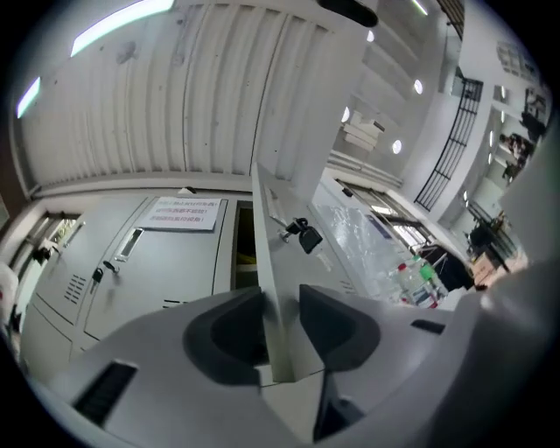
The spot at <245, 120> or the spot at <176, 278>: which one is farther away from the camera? spot at <245, 120>
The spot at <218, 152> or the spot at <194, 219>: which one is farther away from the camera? spot at <218, 152>
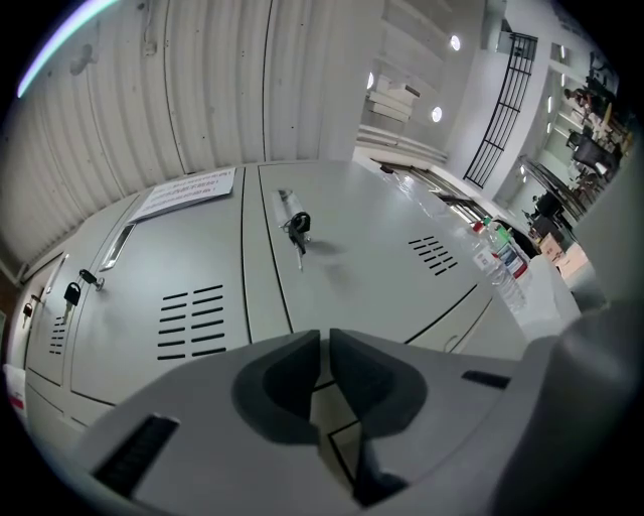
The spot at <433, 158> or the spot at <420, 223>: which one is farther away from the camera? spot at <433, 158>
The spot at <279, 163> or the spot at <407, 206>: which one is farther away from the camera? spot at <279, 163>
